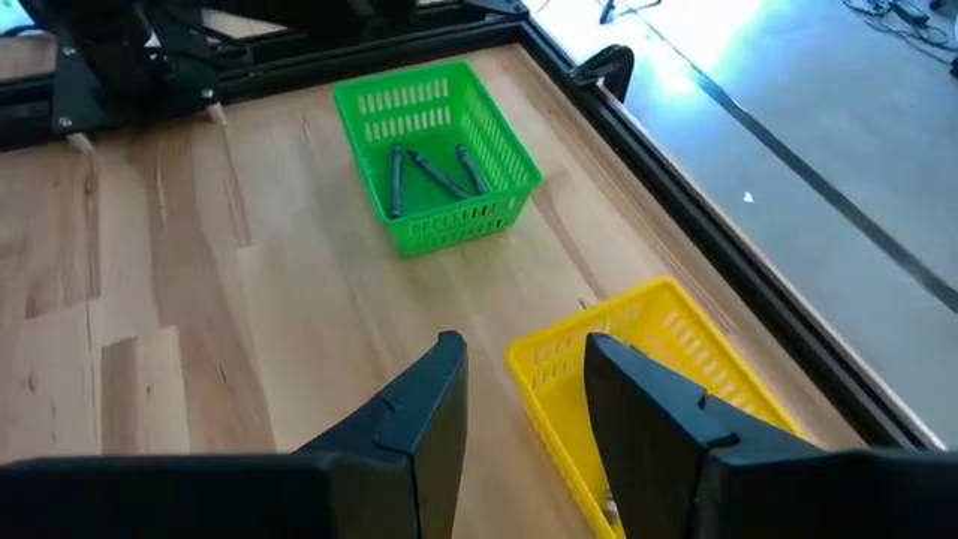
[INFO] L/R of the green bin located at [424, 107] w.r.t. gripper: left
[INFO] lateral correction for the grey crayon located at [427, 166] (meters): left by 0.061
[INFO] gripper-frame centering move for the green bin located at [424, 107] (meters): left by 0.066, up by 0.040
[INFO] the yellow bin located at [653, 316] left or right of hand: right
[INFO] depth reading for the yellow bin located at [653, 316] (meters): 0.296
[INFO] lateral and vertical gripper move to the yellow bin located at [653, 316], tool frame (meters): right by 0.090, down by 0.075
